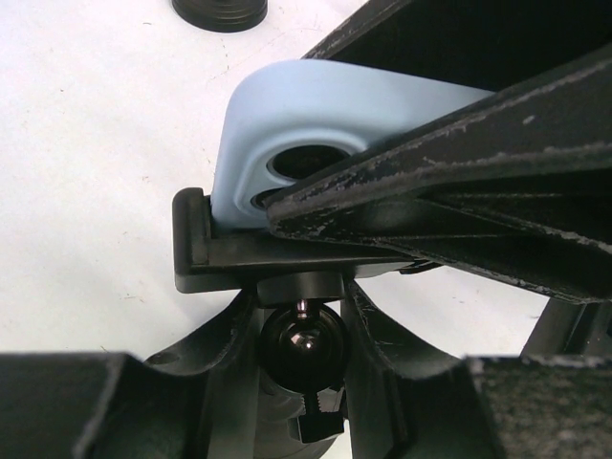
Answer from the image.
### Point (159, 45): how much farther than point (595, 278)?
Roughly 320 millimeters farther from the camera.

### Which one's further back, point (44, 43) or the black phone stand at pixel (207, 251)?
My answer is point (44, 43).

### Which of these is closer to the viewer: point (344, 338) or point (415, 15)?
Point (415, 15) is closest.

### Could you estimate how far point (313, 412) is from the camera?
Estimated at 117 millimeters.

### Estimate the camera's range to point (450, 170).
Somewhere near 60 millimeters.

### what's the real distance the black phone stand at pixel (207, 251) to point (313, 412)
About 61 millimeters apart.

